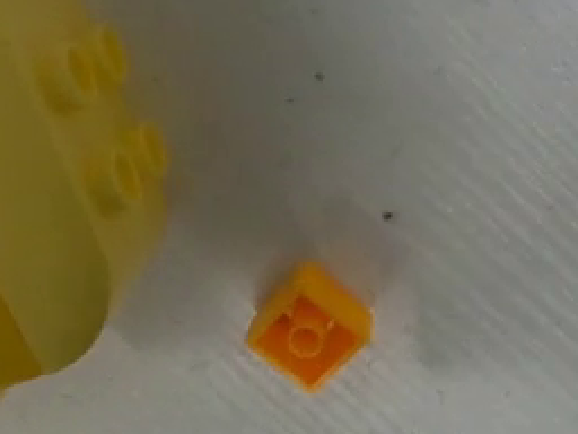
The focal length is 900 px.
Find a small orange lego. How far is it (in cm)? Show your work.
Location: (308, 328)
Edge pixels: (276, 368), (345, 290)
Span in the image = sqrt((345 - 276)^2 + (368 - 290)^2) = 104 px
Real span ≈ 1.8 cm
Depth = focal length * real span / span in the image = 900 * 1.8 / 104 = 15.6 cm
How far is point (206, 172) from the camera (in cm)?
15.3
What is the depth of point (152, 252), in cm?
15.9
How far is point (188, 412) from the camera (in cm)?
17.7
